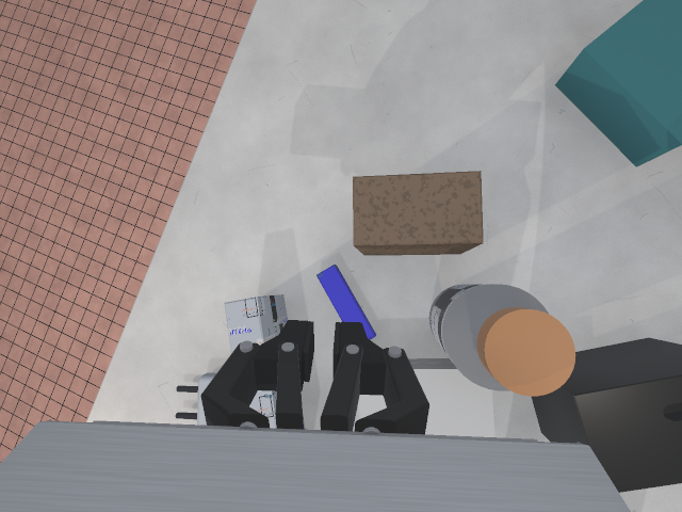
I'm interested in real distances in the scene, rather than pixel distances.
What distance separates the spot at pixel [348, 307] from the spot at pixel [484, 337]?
0.13 m

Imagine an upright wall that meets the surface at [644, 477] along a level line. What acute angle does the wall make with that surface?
90 deg

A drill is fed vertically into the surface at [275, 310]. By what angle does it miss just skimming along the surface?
0 deg

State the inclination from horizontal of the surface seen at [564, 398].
90 deg

